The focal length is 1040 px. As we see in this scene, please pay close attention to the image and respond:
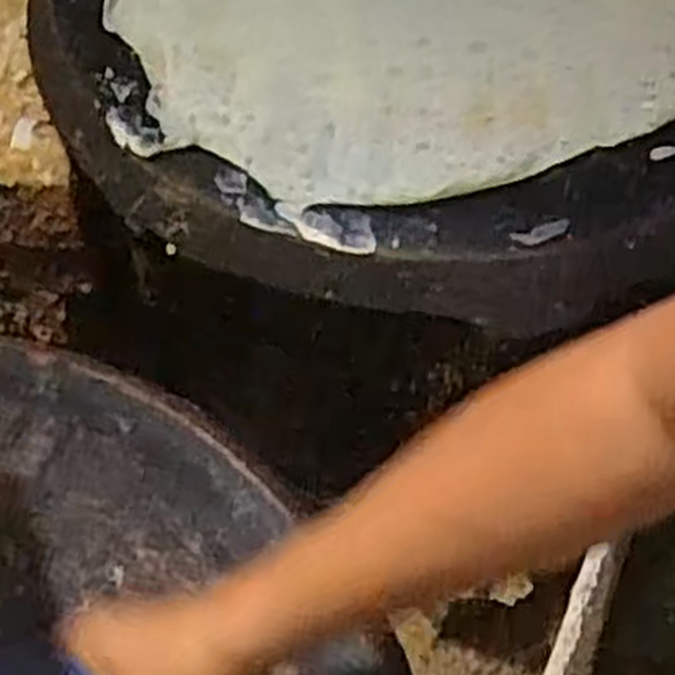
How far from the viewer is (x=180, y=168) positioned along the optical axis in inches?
27.53

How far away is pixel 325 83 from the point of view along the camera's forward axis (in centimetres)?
72.8

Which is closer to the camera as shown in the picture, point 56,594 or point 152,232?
point 56,594

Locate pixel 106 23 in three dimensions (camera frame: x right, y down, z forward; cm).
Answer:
(-16.9, -23.2, 76.1)

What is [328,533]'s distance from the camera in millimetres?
419

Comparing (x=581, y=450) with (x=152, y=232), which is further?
(x=152, y=232)

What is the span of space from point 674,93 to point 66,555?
50.8cm

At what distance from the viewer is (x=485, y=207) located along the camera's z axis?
0.676 metres

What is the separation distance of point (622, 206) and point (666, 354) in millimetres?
350

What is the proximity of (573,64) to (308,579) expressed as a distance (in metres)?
0.472

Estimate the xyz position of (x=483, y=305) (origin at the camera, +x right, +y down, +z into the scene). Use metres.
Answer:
(0.096, -0.021, 0.673)

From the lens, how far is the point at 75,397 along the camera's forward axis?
2.011 feet

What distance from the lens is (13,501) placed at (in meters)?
0.571

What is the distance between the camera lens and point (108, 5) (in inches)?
30.30

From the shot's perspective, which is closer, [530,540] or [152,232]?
[530,540]

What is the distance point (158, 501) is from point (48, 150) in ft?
1.161

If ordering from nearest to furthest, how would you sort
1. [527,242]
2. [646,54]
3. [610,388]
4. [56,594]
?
[610,388]
[56,594]
[527,242]
[646,54]

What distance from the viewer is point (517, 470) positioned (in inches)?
15.09

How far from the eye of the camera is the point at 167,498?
585 mm

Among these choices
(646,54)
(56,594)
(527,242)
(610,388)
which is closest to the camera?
(610,388)

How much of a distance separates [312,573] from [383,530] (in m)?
0.036

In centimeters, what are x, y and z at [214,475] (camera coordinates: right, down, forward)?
(-6.9, 7.7, 59.3)

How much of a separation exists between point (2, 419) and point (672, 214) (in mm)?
445
